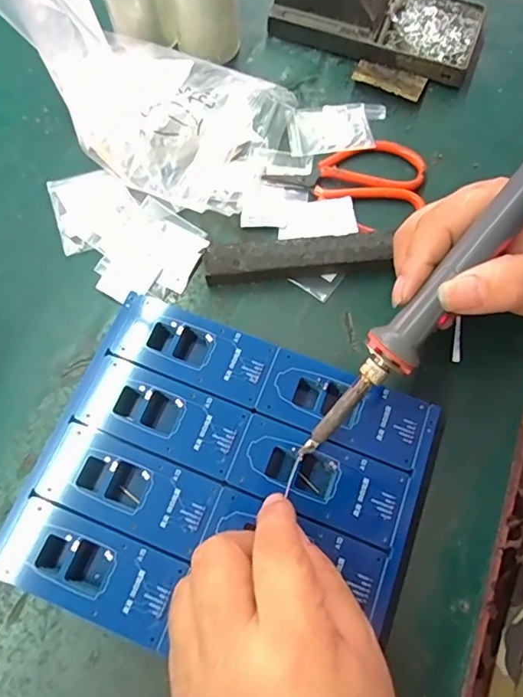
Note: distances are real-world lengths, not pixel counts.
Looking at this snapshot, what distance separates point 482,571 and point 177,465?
0.570 feet

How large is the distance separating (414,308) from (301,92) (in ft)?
0.754

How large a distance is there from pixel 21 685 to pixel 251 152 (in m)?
0.340

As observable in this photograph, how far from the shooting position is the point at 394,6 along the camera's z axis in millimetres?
394

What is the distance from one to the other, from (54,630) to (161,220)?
0.779 ft

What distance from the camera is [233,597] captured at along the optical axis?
0.685 ft

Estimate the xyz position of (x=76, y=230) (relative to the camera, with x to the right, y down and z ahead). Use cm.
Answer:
(-12.2, -7.8, 33.6)

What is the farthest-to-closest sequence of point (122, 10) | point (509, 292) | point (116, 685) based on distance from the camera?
point (122, 10)
point (116, 685)
point (509, 292)

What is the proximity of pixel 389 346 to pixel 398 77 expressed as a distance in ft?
0.832

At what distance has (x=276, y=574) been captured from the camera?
0.206 meters

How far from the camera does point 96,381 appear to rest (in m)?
0.294

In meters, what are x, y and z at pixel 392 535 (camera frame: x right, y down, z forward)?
(0.067, 0.095, 0.270)

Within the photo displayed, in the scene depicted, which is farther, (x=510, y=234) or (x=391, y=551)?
(x=391, y=551)

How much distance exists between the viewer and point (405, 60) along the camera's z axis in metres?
0.377

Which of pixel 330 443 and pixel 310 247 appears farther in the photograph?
pixel 310 247

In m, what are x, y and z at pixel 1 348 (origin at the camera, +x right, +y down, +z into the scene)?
(-0.160, -0.001, 0.318)

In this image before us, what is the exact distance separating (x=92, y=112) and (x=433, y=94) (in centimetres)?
25.5

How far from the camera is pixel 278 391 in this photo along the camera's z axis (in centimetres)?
29.2

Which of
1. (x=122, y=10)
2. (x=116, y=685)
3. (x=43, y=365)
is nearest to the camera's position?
(x=116, y=685)

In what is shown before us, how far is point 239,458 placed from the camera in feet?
0.922

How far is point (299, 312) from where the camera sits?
1.077 feet

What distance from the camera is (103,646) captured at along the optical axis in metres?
0.272

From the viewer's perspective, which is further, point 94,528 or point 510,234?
point 94,528
